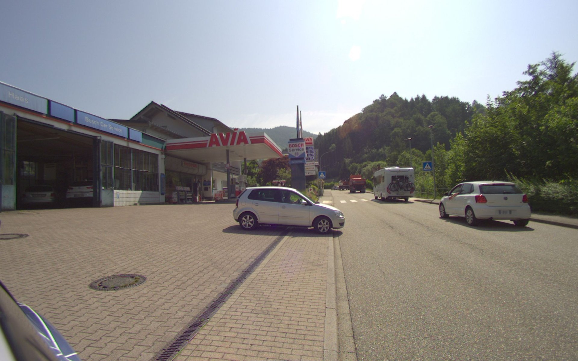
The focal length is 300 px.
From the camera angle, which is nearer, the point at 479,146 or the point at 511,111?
the point at 511,111

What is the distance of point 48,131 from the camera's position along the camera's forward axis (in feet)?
56.4

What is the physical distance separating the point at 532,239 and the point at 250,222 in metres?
7.54

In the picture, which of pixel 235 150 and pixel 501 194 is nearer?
pixel 501 194

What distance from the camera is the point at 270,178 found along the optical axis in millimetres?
61826

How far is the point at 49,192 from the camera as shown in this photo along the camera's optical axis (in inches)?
700

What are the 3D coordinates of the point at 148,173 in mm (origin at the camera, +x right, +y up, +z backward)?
(-10398, 464, -22998)

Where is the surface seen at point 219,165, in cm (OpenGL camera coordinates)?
(-729, 149, -3339)

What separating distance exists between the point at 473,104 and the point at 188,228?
2139 cm

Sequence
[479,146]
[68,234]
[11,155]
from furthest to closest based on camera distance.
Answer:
[479,146] → [11,155] → [68,234]

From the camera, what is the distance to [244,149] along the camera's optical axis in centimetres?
2398

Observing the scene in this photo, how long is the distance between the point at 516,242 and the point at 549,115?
10.0m

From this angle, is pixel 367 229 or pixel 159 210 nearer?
pixel 367 229

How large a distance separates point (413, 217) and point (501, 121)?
422 inches

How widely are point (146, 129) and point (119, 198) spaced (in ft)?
24.0

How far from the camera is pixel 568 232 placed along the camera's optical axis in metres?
7.90

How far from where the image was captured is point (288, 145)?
20.7 m

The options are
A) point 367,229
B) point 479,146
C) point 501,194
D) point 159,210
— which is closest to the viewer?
point 501,194

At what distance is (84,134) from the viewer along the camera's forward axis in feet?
51.3

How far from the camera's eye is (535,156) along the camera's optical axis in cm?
1520

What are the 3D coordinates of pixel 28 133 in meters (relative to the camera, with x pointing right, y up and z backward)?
(-14.90, 2.58, -17.44)

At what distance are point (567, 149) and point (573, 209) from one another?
11.3 ft

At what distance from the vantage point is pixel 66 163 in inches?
953
